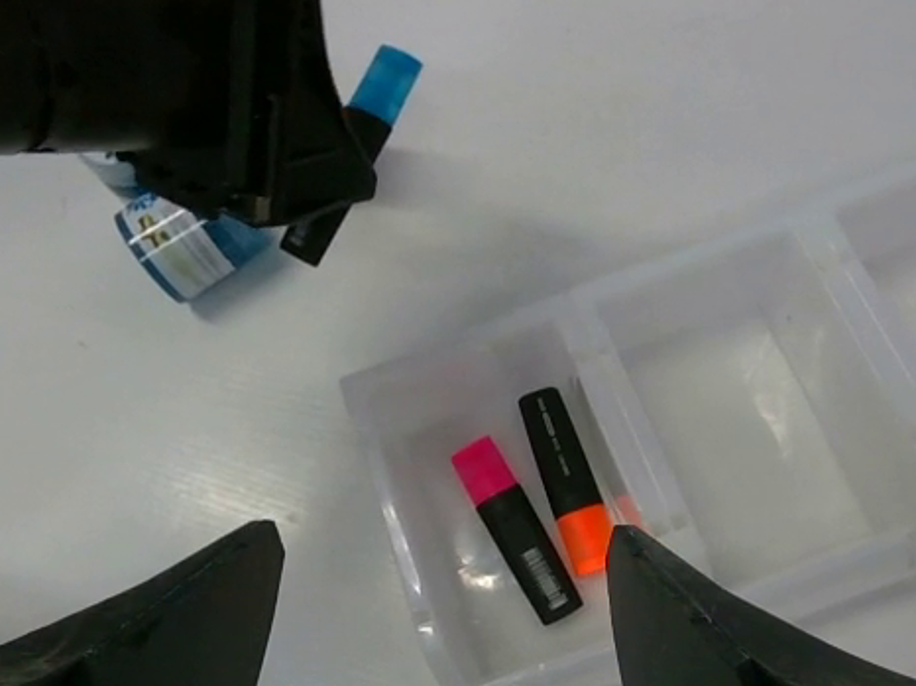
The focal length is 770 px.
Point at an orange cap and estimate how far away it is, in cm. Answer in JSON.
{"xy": [584, 531], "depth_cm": 40.0}
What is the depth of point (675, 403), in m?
0.429
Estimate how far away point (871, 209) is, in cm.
37.8
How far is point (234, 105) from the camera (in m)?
0.255
